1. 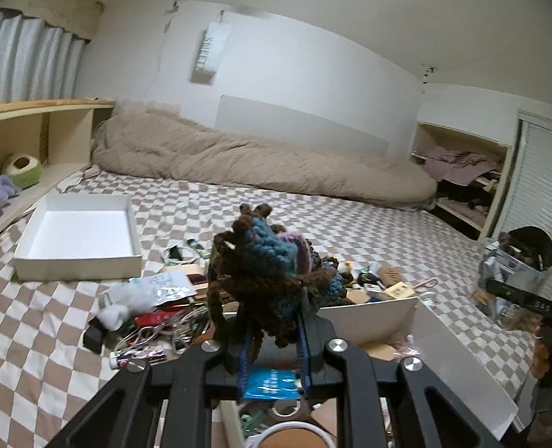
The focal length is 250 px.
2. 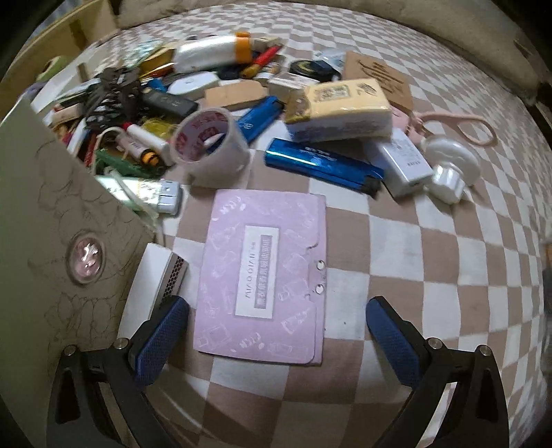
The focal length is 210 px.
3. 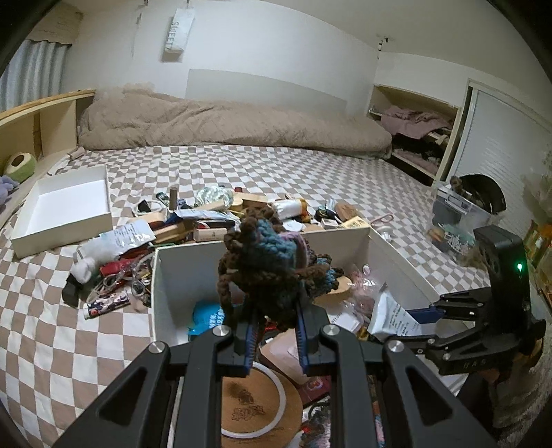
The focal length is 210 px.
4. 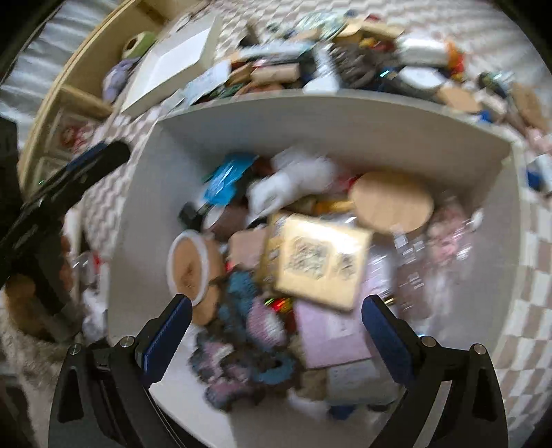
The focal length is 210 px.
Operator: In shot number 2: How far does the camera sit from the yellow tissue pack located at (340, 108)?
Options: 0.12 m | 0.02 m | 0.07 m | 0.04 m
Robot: 0.12 m
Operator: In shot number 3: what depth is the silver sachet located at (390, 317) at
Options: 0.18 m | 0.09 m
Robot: 0.18 m
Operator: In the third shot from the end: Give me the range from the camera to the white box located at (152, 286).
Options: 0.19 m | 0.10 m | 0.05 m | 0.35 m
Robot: 0.10 m
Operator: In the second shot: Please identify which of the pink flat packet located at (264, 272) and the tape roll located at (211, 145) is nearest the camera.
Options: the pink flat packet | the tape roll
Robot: the pink flat packet
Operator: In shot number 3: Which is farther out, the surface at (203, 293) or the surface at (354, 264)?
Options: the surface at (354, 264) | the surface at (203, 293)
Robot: the surface at (354, 264)
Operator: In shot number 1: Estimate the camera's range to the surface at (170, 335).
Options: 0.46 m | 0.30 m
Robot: 0.30 m
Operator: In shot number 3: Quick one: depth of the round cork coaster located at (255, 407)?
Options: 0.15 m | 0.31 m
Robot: 0.15 m
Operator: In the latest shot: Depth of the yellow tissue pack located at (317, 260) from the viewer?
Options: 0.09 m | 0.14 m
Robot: 0.14 m
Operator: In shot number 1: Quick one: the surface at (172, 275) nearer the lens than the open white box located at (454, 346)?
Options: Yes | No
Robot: No
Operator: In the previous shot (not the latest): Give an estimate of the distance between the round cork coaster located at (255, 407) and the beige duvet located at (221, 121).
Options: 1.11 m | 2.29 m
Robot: 1.11 m
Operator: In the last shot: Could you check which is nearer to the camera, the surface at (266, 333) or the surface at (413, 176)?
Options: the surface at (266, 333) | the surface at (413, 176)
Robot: the surface at (413, 176)
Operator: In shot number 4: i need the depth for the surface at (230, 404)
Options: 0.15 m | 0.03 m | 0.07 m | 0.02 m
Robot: 0.15 m
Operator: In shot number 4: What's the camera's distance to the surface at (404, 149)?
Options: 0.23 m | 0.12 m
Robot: 0.12 m
